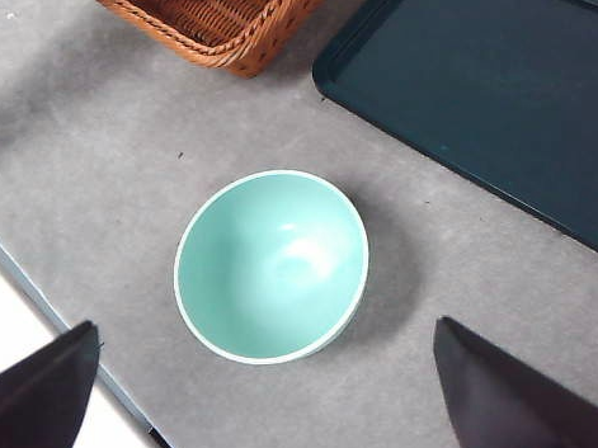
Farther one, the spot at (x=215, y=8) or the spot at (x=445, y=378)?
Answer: The spot at (x=215, y=8)
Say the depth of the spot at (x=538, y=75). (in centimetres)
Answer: 39.7cm
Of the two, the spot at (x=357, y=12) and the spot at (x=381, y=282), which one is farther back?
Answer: The spot at (x=357, y=12)
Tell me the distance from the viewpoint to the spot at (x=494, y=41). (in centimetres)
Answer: 41.7cm
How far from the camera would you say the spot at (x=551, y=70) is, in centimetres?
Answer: 39.6cm
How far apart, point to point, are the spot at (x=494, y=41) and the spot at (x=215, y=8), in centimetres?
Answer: 24.1cm
